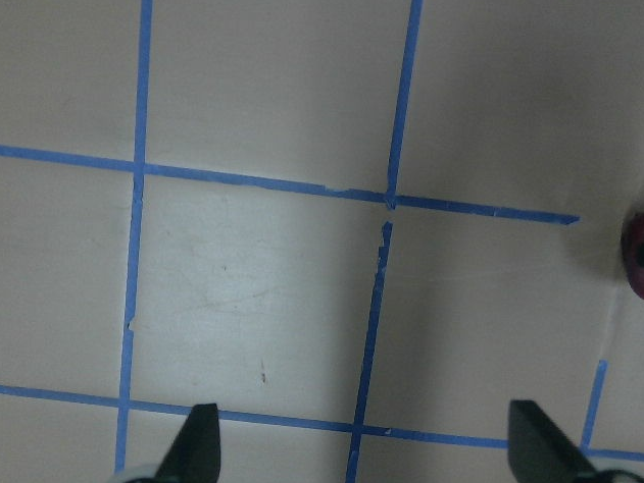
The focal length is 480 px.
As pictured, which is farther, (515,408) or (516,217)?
(516,217)

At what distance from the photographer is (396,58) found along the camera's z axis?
0.427 meters

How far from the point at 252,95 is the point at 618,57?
33.4 centimetres

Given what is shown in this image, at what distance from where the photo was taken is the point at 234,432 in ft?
1.631

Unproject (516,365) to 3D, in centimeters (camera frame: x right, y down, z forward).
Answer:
(19.9, 12.7, 48.4)

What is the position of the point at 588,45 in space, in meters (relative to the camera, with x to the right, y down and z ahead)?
(0.240, -0.177, 0.424)

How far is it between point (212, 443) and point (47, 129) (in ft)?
1.350

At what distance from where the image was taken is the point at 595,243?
46.0 cm

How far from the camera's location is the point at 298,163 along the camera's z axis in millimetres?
446

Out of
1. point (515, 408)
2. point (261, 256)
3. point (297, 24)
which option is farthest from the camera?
point (261, 256)

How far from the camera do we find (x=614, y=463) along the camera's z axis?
0.506m

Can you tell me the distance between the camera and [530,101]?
43.4 cm

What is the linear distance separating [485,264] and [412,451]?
21.3 cm

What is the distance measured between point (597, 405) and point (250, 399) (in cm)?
36.1

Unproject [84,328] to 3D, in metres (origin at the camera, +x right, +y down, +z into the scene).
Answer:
(-0.235, 0.086, 0.476)

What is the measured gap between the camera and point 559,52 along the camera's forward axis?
0.425 m

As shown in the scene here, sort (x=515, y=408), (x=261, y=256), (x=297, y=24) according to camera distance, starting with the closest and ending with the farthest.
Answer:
1. (x=515, y=408)
2. (x=297, y=24)
3. (x=261, y=256)

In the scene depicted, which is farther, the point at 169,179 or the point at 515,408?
the point at 169,179

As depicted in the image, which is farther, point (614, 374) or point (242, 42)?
point (614, 374)

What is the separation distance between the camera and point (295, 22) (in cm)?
42.0

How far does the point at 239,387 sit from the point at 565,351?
334 millimetres

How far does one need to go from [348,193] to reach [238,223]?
10.9 cm

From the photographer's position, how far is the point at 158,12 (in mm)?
418
